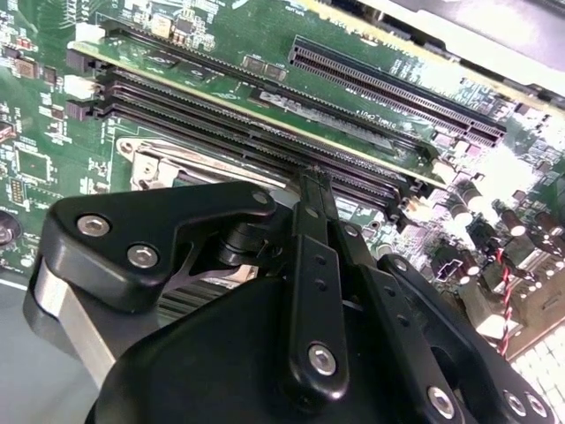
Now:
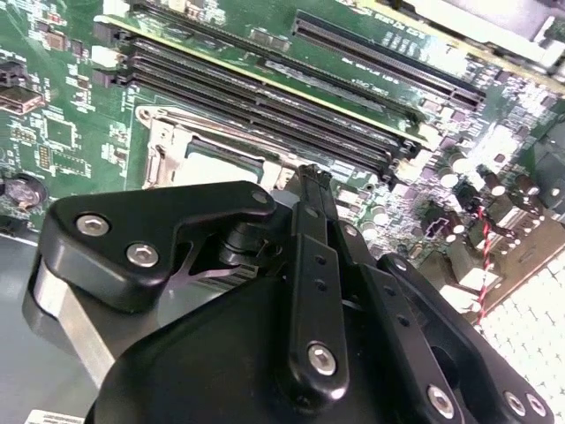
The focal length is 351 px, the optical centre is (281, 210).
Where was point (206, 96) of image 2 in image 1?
[194, 128]
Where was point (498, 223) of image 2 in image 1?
[518, 266]
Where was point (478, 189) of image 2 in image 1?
[494, 226]
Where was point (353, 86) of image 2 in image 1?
[358, 117]
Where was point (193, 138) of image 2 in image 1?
[180, 173]
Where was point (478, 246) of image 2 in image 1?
[494, 290]
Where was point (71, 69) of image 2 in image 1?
[45, 98]
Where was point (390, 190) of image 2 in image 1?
[399, 231]
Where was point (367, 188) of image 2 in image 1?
[372, 226]
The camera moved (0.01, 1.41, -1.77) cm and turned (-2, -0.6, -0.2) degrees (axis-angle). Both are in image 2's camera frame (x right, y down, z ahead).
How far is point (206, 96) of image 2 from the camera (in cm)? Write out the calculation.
In image 1: (194, 128)
Lens distortion: small
Corrected for the turn = (194, 128) rotated by (2, 0.6, 0.2) degrees = (197, 115)
Disparity in y = 115 - 96 = 19 px
Pixels from centre = 115 - 210 = -95 px
Depth = (focal length × move down - pixels from centre × move ahead) / disparity = (351 × 1.41 - (-95) × (-1.77)) / 19 = (494.91 - 168.15) / 19 = 326.76 / 19 = 17.2 cm
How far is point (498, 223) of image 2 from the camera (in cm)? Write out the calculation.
In image 1: (518, 266)
Lens distortion: small
Corrected for the turn = (518, 266) rotated by (2, 0.6, 0.2) degrees = (522, 255)
Disparity in y = 255 - 223 = 32 px
Pixels from centre = 255 - 210 = 45 px
Depth = (focal length × move down - pixels from centre × move ahead) / disparity = (351 × 1.41 - 45 × (-1.77)) / 32 = (494.91 - (-79.65)) / 32 = 574.56 / 32 = 18.0 cm
